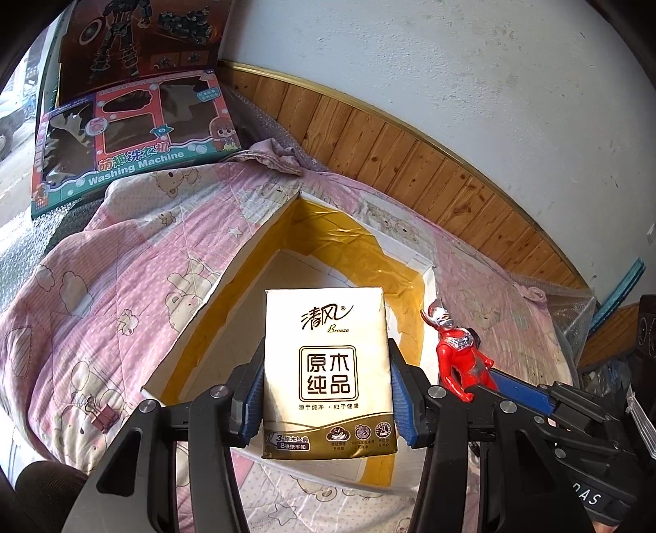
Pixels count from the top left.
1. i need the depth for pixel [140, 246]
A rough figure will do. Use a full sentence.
The distance between the lens and pixel [140, 246] is 31 cm.
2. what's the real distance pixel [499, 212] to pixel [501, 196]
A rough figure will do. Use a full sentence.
The segment joining pixel [499, 212] and pixel [501, 196] has a length of 6 cm.
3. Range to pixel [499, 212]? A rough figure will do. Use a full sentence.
Pixel [499, 212] has a depth from the camera of 62 cm.
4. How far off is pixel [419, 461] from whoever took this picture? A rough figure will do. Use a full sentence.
The camera's distance to pixel [419, 461] comes out to 17 cm.
